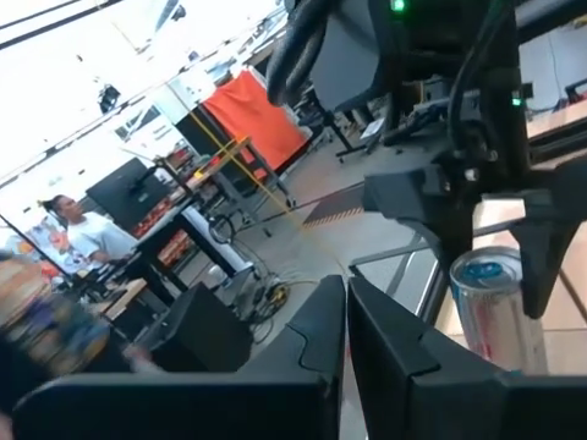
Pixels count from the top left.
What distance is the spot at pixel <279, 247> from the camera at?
~4.06 metres.
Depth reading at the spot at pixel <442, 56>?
~0.20 metres.
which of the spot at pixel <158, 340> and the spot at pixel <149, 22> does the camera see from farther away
The spot at pixel <149, 22>.
